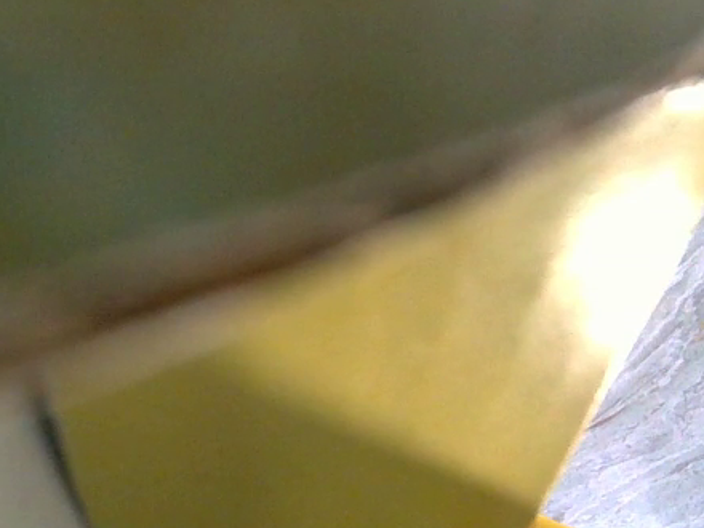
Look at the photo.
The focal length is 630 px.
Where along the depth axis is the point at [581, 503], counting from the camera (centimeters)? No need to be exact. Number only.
32
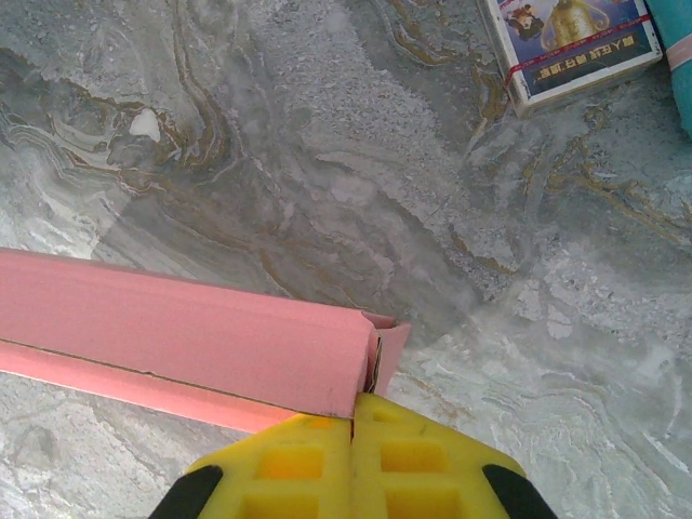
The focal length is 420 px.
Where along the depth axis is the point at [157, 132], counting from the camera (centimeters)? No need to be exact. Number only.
25
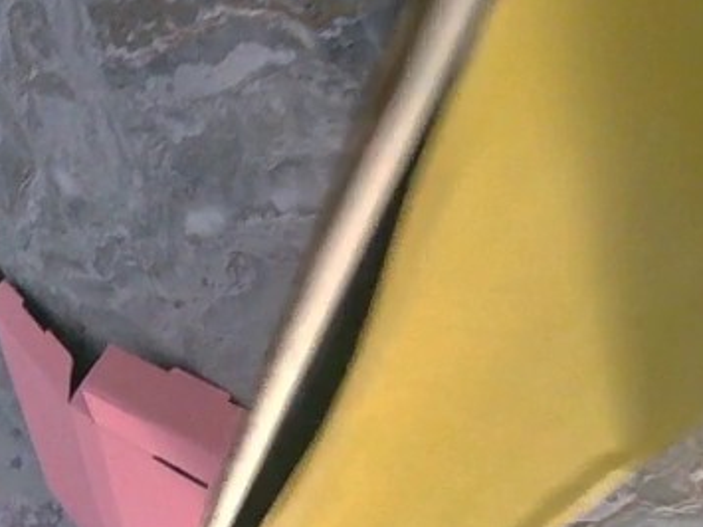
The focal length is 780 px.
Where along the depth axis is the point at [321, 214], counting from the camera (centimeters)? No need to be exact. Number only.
28
